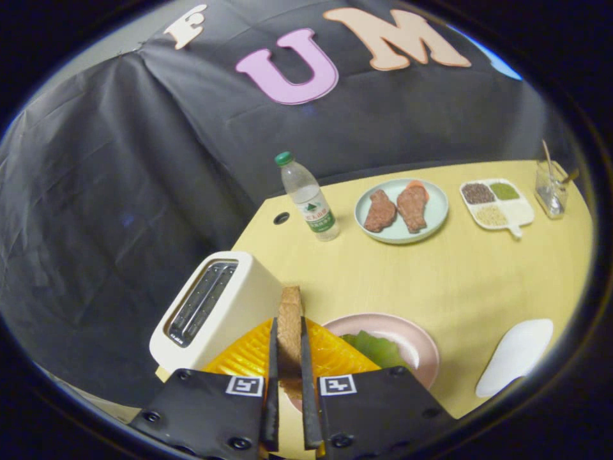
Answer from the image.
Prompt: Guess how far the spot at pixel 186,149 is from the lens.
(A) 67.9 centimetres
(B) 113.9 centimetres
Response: (A)

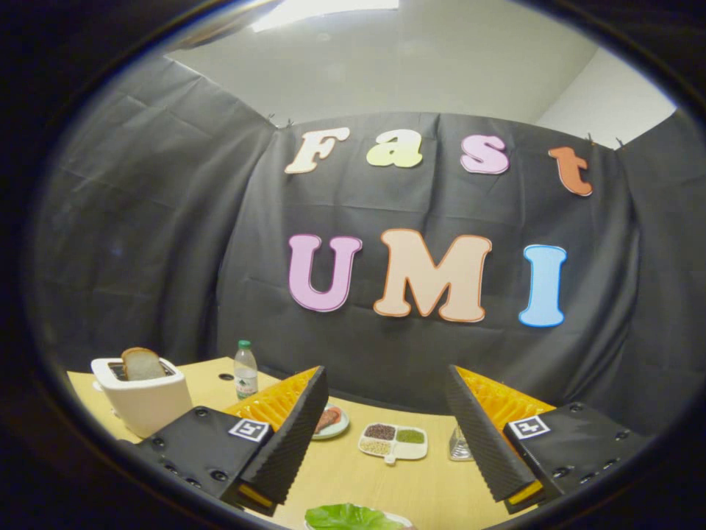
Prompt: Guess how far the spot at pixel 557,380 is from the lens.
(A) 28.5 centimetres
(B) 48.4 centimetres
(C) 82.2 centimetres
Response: (B)

